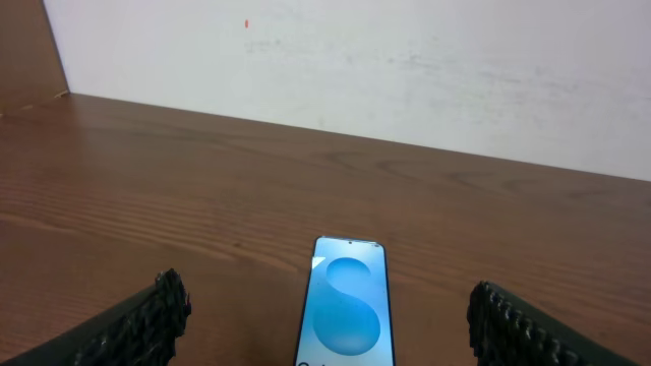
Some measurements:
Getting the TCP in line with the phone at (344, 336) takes 13 millimeters right and 150 millimeters down.
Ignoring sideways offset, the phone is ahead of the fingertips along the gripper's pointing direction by 109 millimeters.
